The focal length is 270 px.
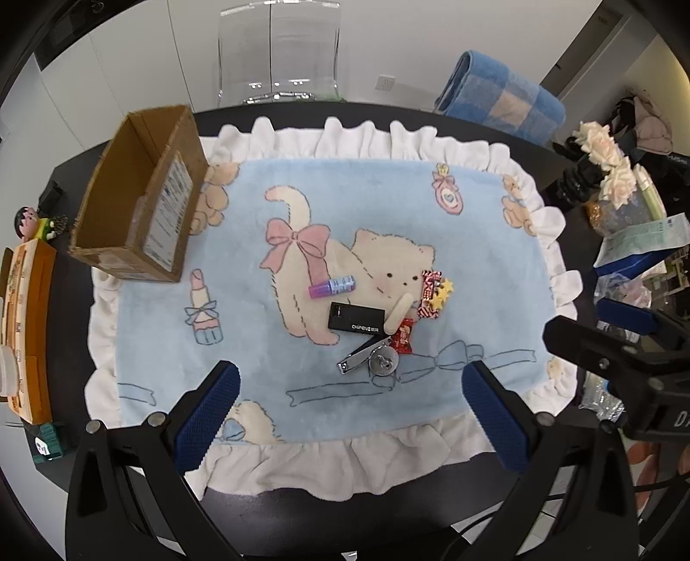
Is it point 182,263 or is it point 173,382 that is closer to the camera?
point 173,382

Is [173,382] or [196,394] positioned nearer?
[196,394]

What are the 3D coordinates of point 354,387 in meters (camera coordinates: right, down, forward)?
(0.004, 0.121, 0.300)

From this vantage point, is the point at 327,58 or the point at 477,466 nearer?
the point at 477,466

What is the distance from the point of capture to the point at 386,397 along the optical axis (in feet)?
0.992

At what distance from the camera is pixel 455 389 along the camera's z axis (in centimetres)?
31.7

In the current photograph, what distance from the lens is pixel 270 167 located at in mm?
358

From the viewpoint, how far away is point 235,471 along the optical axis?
24.2cm

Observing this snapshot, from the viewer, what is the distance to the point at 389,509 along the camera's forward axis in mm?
261

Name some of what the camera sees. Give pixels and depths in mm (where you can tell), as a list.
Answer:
- clear chair (278, 52)
- orange wooden organiser (26, 332)
- cream stick (398, 313): 324 mm
- nail clipper (362, 354): 311 mm
- blue cat-print mat (482, 241): 390 mm
- purple tube (332, 286): 313 mm

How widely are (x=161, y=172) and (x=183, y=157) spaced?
0.057 meters

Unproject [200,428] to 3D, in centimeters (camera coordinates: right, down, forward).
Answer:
(-5.3, 5.1, 7.3)

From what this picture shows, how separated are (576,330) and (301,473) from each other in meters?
0.313

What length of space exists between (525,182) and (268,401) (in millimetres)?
618

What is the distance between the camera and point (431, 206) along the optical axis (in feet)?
1.281

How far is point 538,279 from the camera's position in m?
0.389

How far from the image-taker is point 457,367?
0.327 metres

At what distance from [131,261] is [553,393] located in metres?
0.631
